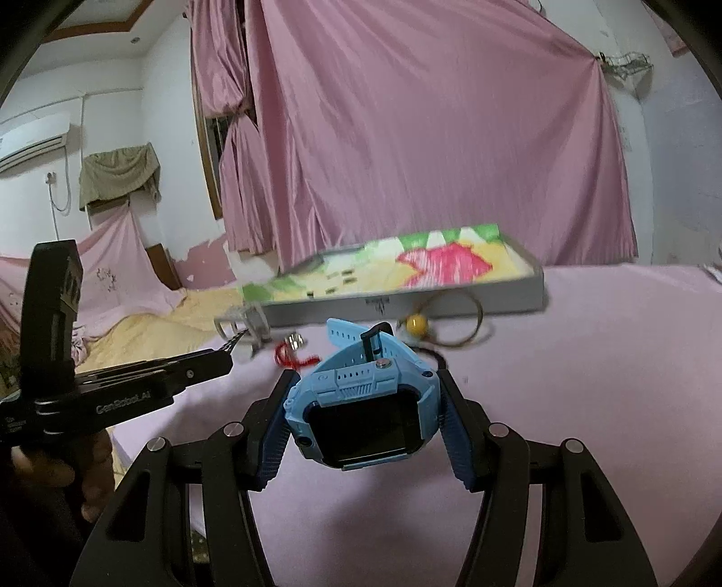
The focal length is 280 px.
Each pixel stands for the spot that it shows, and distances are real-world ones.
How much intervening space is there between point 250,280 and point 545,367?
1861mm

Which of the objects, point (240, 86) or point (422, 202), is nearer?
point (422, 202)

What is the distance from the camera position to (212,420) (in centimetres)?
18.5

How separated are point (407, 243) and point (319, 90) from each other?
0.95m

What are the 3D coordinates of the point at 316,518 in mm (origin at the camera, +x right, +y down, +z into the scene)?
(-23, 106, 106)

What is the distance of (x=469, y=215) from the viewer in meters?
0.96

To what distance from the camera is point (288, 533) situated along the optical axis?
0.322ft

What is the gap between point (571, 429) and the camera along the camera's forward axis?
11.3cm

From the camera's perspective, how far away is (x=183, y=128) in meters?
1.47

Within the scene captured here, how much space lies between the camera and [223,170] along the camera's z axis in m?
1.46

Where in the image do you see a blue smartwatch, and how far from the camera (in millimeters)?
[365, 415], 85 millimeters

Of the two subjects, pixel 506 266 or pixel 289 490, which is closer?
pixel 289 490

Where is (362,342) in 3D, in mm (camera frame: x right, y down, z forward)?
(-1, 18, 134)

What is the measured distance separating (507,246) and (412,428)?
37.8 centimetres

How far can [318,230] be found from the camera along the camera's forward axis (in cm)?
107.8

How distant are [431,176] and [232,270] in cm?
149.4

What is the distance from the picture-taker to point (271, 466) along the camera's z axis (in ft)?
0.23

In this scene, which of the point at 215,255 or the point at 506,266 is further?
the point at 215,255
